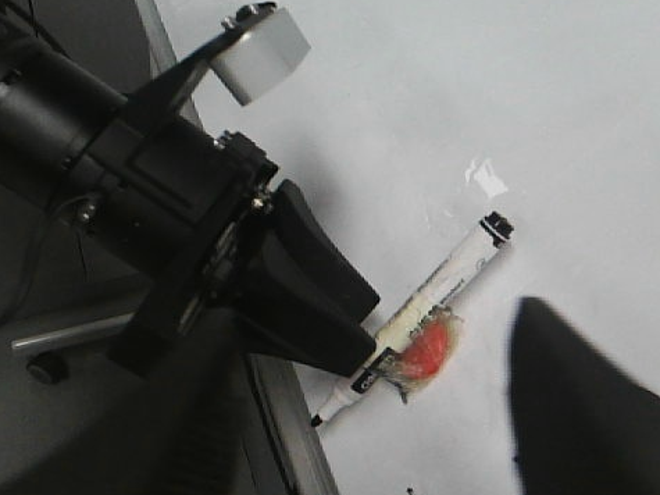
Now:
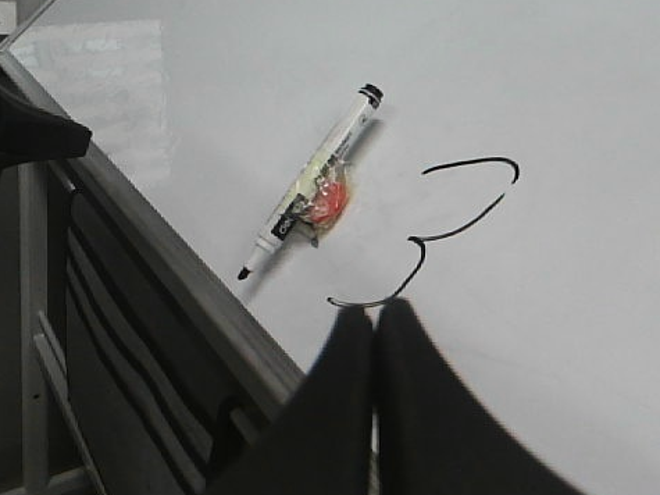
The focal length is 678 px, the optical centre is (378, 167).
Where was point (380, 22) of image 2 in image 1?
[527, 73]
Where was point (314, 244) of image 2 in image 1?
[402, 399]
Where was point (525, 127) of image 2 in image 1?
out of view
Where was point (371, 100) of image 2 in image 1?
[495, 241]
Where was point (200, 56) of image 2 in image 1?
[309, 34]
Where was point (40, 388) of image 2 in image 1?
hidden
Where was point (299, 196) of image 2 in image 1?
[388, 350]
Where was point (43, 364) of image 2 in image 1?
hidden
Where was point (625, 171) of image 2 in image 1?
out of view
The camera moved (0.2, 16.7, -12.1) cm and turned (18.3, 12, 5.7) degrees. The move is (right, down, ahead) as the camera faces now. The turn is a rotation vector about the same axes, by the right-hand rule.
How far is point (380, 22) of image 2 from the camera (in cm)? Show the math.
Match in image 1: (527, 73)
Lens distortion: small
Without the rotation = (527, 73) rotated by (-18.3, -12, -5.7) degrees = (383, 284)
Shift in y = 284 − 22 = 262 px
Pixels from centre = 284 − 167 = 117 px
Depth = (focal length × move down − pixels from centre × move ahead) / shift = (678 × 16.7 − 117 × (-12.1)) / 262 = (11322.6 − (-1415.7)) / 262 = 12738.3 / 262 = 48.6 cm
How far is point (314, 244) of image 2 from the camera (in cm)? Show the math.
Match in image 1: (402, 399)
Lens distortion: small
Without the rotation = (402, 399) rotated by (-18.3, -12, -5.7) degrees = (289, 690)
Shift in y = 690 − 244 = 446 px
Pixels from centre = 690 − 167 = 523 px
Depth = (focal length × move down − pixels from centre × move ahead) / shift = (678 × 16.7 − 523 × (-12.1)) / 446 = (11322.6 − (-6328.3)) / 446 = 17650.9 / 446 = 39.6 cm
